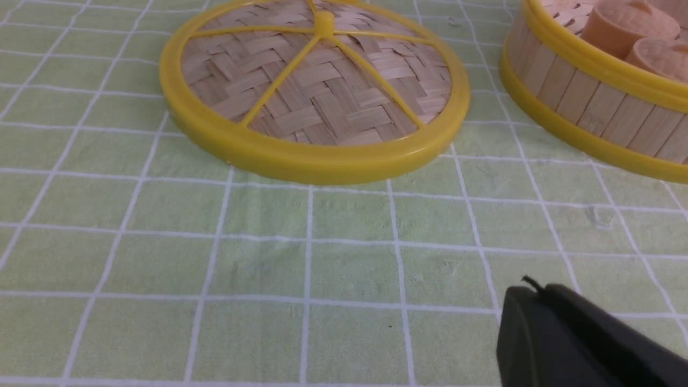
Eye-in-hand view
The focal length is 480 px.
Is the lid at pixel (314, 92) out past 8 inches from the camera?
yep
